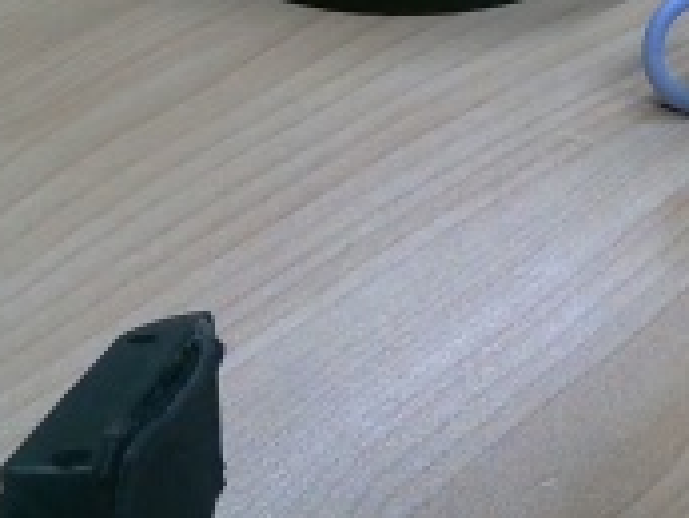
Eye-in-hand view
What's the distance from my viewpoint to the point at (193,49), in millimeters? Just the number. 214
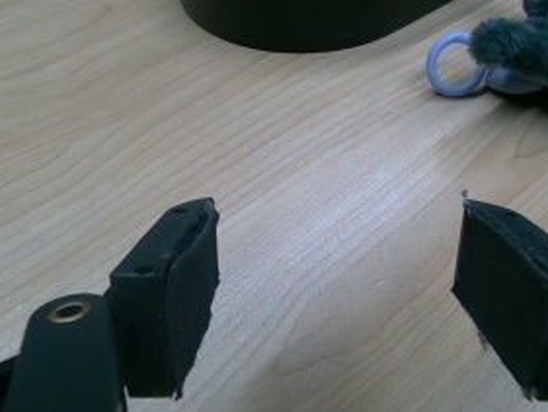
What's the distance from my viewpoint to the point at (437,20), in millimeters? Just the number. 229
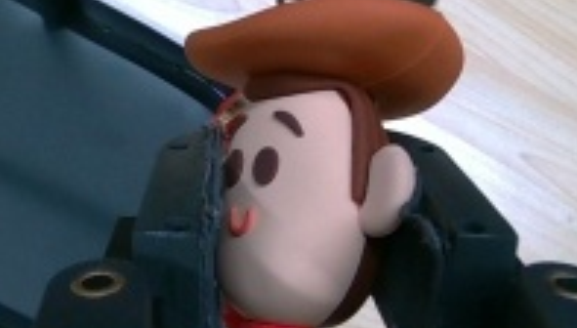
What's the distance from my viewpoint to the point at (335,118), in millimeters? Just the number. 95
